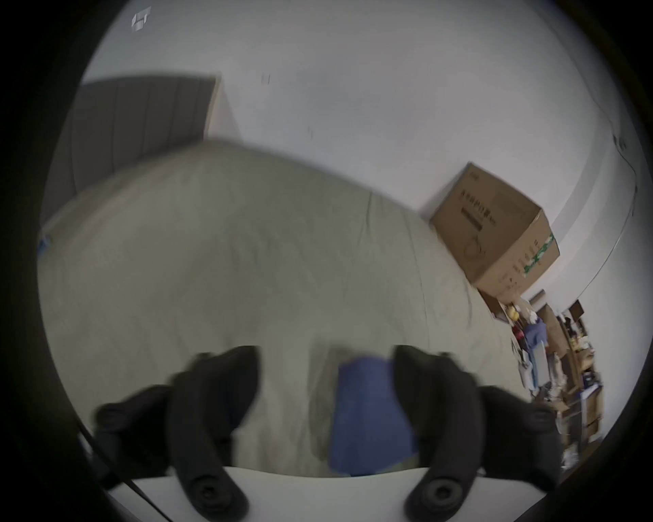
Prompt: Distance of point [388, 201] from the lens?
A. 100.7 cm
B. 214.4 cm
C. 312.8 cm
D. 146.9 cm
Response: A

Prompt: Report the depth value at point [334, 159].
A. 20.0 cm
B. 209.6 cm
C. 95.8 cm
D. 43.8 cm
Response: C

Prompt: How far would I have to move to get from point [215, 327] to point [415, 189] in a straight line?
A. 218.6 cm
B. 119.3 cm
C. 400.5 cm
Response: B

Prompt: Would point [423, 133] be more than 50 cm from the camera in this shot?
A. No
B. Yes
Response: B

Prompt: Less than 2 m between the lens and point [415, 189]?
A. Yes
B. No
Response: A

